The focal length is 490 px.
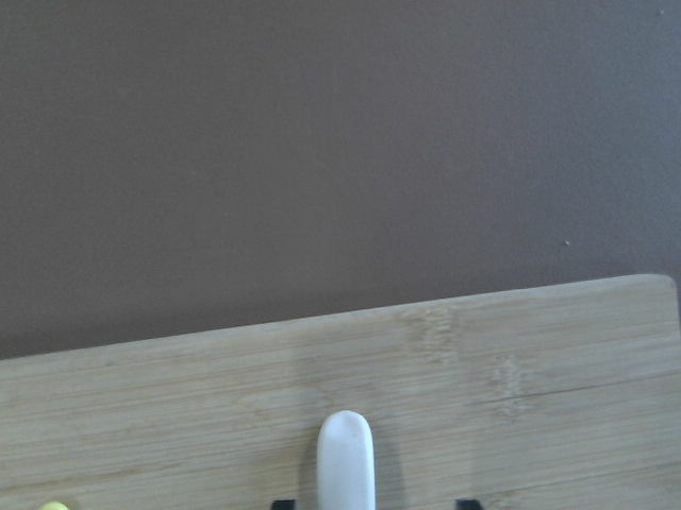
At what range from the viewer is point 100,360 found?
0.155 metres

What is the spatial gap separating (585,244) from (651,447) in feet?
0.238

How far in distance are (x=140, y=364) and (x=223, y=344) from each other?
0.087 feet

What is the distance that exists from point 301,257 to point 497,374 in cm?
7.7

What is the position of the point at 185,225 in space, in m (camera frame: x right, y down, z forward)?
(-0.054, -0.011, 0.173)

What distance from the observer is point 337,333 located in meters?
0.160

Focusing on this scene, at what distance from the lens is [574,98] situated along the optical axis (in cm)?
18.3

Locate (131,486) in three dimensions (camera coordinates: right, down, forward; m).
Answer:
(-0.066, 0.072, 0.155)

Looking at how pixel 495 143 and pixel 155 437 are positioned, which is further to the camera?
pixel 495 143

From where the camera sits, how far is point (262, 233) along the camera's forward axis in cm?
17.5

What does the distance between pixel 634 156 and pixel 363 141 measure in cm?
10.2

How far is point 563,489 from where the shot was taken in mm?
164

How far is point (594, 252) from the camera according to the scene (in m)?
0.183

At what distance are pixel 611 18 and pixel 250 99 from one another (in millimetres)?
138

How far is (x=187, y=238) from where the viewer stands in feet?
0.567

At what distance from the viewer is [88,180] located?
6.73 inches

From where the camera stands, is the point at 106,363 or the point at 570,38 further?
the point at 570,38

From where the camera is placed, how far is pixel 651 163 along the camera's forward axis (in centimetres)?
18.5

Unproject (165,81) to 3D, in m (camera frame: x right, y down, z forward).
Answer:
(-0.061, -0.062, 0.173)

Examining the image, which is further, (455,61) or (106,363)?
(455,61)

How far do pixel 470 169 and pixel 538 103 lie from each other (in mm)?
36
